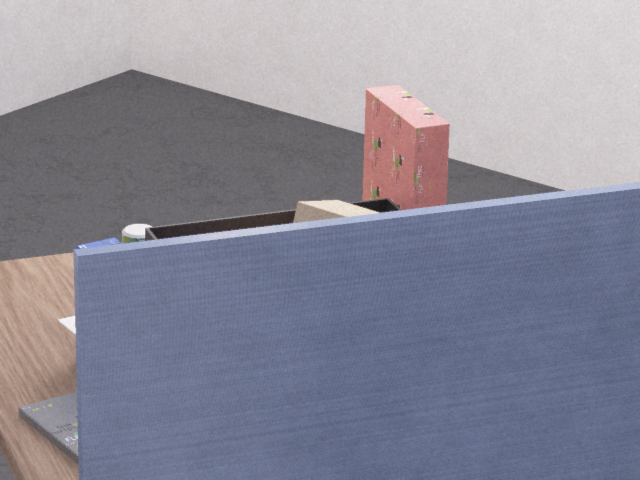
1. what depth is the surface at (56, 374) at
The camera is 11.1 ft from the surface at (56, 374).
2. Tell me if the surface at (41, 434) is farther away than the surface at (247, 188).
no
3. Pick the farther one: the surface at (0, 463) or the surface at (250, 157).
The surface at (250, 157) is more distant.
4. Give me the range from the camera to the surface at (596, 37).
About 19.3 ft from the camera.
